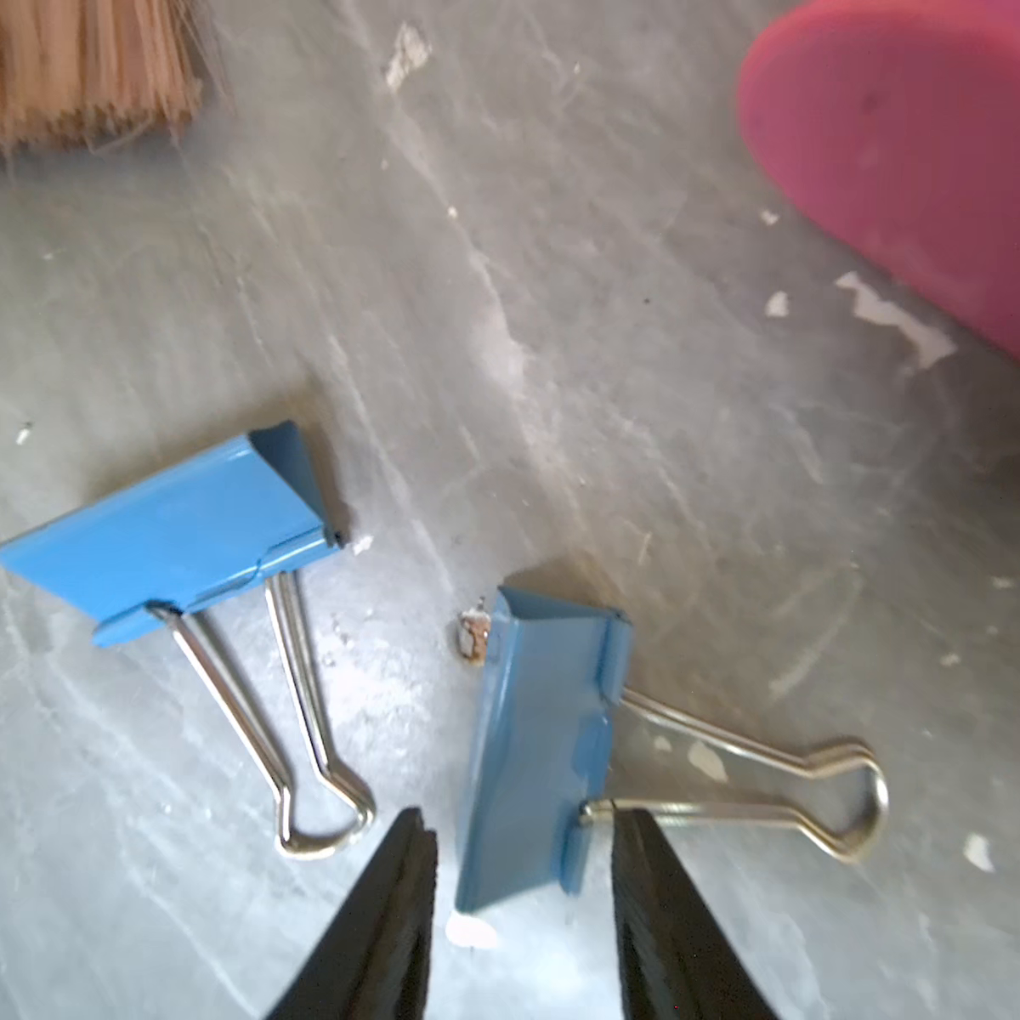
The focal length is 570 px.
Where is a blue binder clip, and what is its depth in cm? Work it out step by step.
Location: (204, 533)
Opposite edges: (141, 481), (314, 858)
Size in the image = √((314 - 141)² + (858 - 481)²) = 415 px
Physical size ≈ 8.0 cm
Depth = focal length × physical size / size in the image = 570 × 8.0 / 415 = 11.0 cm
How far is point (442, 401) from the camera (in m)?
0.112
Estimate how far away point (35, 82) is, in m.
0.101
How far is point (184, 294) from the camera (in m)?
0.114
